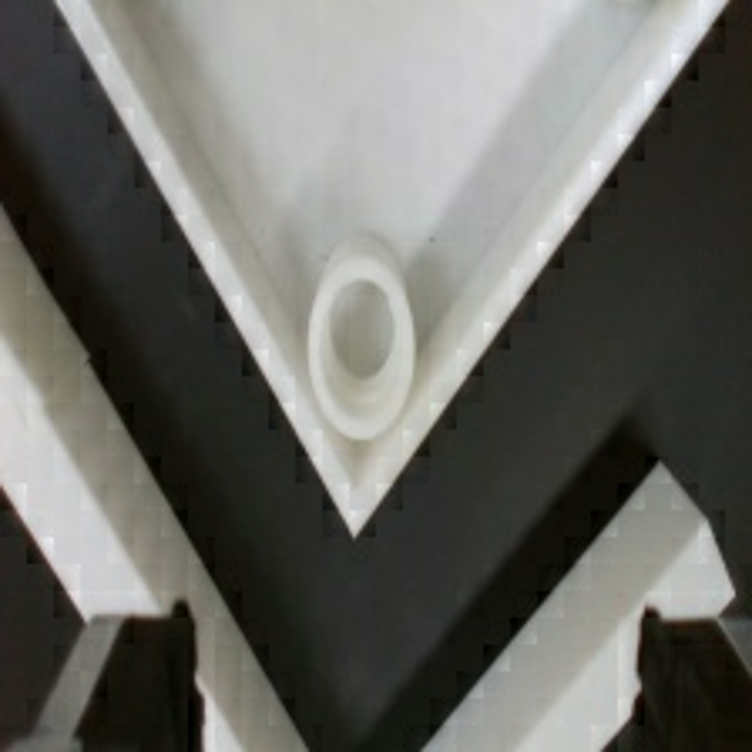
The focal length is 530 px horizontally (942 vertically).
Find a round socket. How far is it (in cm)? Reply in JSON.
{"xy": [360, 337], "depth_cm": 18.6}
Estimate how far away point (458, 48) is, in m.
0.17
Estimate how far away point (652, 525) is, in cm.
18.9
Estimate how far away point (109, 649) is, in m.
0.08
